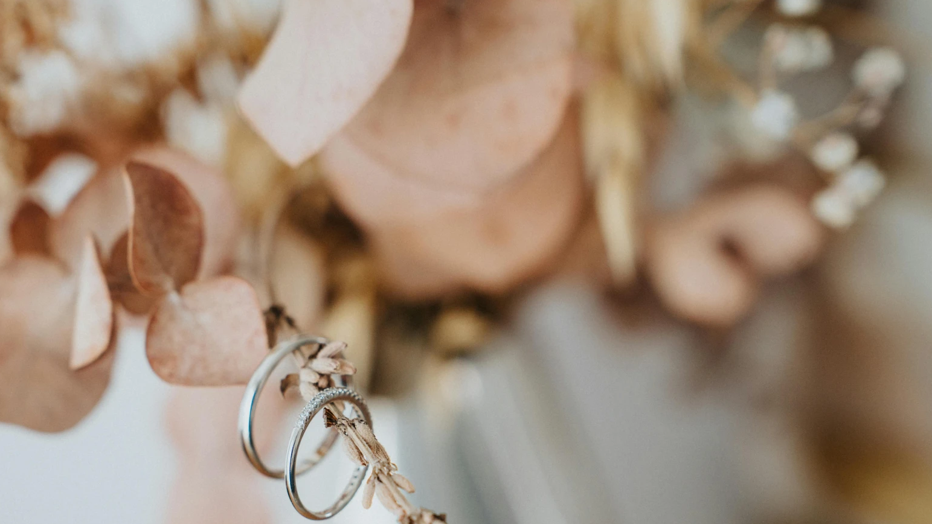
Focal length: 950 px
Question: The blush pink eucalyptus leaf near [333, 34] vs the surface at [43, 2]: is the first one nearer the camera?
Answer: yes

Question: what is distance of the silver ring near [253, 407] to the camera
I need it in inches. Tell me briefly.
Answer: About 5.3 inches.

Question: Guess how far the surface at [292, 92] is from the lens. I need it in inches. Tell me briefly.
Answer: 5.8 inches.

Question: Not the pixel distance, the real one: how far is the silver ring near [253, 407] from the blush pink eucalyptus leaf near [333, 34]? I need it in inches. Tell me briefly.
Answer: The distance is about 2.3 inches.

